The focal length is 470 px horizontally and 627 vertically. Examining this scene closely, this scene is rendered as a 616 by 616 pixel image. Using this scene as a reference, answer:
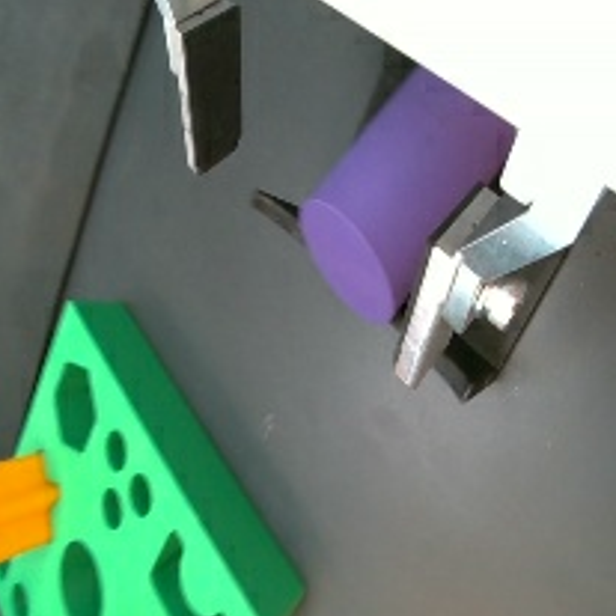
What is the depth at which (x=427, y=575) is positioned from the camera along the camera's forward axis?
25.7 centimetres

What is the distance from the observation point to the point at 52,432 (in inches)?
13.73

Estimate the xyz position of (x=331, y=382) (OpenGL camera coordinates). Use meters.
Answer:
(0.014, -0.035, -0.288)

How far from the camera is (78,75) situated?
0.366m

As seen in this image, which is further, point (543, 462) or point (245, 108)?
point (245, 108)

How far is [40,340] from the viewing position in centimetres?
42.7

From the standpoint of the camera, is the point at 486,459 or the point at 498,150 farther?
the point at 486,459

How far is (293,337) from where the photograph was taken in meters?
0.302

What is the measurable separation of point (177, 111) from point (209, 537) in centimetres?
23.6

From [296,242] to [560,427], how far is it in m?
0.166

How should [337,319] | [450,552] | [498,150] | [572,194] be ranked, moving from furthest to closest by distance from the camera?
[337,319]
[450,552]
[498,150]
[572,194]

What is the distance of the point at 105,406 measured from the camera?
0.317 meters

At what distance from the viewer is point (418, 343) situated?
126 millimetres

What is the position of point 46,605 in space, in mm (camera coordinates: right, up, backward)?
(-210, -179, -350)

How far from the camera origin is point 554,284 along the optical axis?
0.231 metres

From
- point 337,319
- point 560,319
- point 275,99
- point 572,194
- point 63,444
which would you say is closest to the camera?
point 572,194

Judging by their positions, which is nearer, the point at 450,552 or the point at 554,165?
the point at 554,165

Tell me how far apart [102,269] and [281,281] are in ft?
0.608

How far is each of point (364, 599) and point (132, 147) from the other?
1.017ft

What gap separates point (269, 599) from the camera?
0.267 meters

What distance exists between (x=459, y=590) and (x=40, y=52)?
16.02 inches

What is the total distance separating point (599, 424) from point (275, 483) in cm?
18.3

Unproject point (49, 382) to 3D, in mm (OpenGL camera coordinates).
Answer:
(-205, -44, -352)
